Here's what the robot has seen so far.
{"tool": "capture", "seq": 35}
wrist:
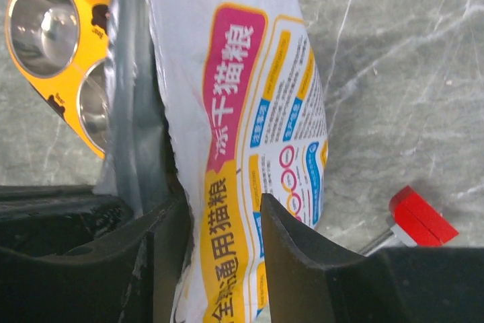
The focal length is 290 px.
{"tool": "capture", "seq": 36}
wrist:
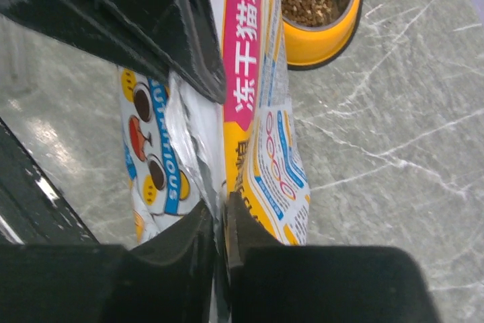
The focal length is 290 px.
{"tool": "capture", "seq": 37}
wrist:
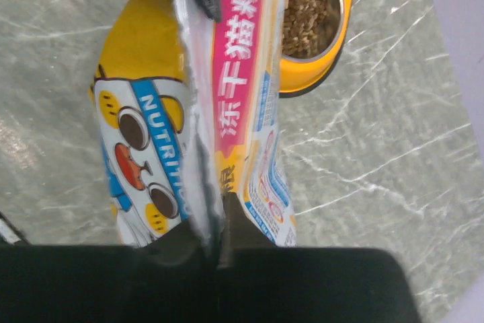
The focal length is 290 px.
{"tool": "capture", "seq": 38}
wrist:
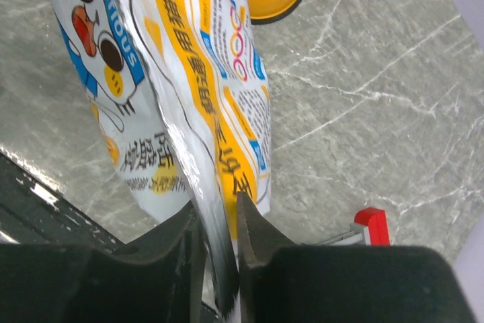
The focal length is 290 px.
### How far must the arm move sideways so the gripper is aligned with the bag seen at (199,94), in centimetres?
left by 1.1 cm

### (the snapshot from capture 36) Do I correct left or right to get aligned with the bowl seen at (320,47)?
right

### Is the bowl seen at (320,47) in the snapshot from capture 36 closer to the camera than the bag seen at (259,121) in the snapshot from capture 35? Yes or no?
no

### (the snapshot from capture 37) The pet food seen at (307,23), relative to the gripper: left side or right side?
right

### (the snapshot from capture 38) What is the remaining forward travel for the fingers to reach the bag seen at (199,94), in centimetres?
3.5 cm

